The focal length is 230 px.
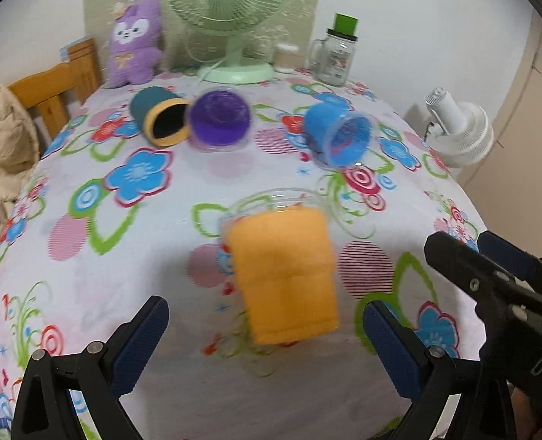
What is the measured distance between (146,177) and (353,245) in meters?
0.222

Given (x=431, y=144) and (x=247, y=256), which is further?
(x=431, y=144)

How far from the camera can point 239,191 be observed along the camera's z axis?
227 mm

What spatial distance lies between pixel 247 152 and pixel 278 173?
1.93 inches

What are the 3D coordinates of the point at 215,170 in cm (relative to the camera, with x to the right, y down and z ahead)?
(-5.9, -5.3, 24.1)

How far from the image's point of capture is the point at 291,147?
285 mm

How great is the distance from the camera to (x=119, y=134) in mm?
274

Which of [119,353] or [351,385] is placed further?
[351,385]

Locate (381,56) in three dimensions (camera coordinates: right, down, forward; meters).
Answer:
(0.346, -0.513, 0.535)

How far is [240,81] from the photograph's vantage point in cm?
41.0

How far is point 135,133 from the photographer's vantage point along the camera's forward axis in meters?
0.276

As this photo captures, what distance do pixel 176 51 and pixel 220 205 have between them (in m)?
0.519

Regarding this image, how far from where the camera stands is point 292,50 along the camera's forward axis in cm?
44.7

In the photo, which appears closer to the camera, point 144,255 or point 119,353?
point 119,353

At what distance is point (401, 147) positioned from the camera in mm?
341

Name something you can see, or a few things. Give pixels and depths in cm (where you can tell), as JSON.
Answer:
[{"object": "purple plush toy", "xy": [134, 43]}, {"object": "glass jar", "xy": [338, 57]}, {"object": "green fan", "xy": [229, 19]}, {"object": "purple cup", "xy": [219, 120], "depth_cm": 28.8}, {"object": "orange cup", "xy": [284, 274], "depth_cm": 12.1}, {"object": "teal cup", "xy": [159, 120]}]

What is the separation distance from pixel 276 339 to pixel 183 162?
8.28 inches

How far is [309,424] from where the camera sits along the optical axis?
11.0 centimetres
